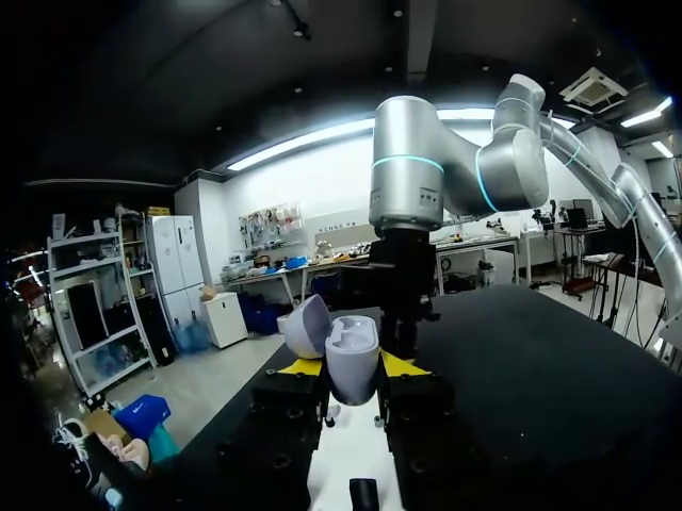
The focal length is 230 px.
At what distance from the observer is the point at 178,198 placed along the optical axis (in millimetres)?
2927

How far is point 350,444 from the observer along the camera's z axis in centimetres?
19.1

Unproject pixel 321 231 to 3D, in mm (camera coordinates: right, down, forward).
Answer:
(-508, -525, 3177)

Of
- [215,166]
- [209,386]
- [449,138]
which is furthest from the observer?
[215,166]

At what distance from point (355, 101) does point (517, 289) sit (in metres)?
2.993

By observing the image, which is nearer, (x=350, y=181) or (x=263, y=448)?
(x=263, y=448)

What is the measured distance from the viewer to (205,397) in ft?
4.344

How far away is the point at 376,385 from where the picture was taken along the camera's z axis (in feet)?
0.336

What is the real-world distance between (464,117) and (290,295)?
133.81 inches

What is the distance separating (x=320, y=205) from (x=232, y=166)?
156.9cm

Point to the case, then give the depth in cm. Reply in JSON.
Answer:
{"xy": [352, 363], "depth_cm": 9.3}

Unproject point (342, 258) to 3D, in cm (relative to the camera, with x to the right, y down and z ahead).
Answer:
(-17.4, -12.2, 277.3)

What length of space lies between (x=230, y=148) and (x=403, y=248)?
374.7 centimetres

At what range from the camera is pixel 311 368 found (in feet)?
0.304

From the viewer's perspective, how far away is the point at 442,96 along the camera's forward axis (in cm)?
220.2

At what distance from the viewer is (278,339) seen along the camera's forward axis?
2449 mm

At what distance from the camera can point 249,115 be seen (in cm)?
256.7

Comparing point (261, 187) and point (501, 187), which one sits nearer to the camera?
point (501, 187)
